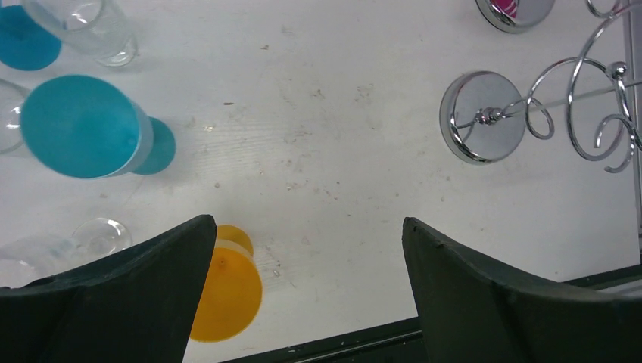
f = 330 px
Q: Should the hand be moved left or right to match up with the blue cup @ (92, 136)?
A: left
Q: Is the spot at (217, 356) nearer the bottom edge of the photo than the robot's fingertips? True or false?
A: true
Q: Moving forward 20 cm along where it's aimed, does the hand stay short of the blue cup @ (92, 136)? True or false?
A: false
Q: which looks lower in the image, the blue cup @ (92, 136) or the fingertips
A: the fingertips
